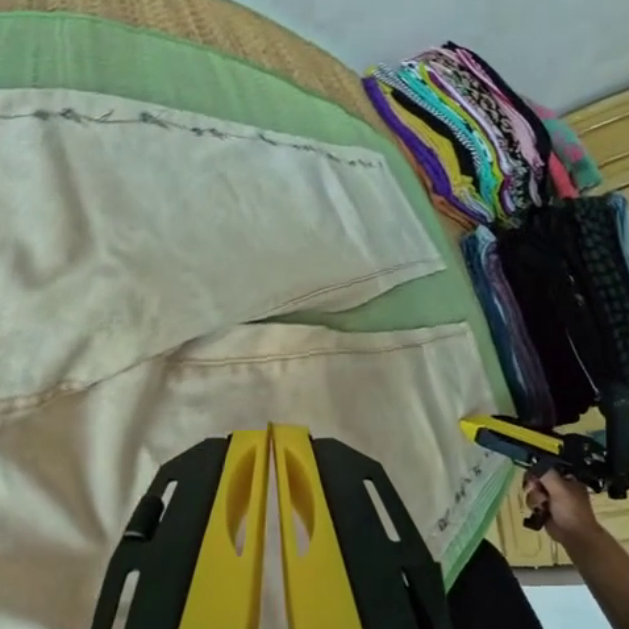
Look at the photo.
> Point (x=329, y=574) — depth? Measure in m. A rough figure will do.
Point (x=329, y=574) sits about 0.06 metres away.
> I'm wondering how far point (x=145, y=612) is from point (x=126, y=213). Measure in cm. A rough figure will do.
Best guess: 30 centimetres.
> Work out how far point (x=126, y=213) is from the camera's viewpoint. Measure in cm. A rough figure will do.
Roughly 28 centimetres.
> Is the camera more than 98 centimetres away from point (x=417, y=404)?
nope
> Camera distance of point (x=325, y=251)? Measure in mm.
Maybe 456 millimetres.
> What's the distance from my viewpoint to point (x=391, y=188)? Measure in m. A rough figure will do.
Around 0.74 metres.
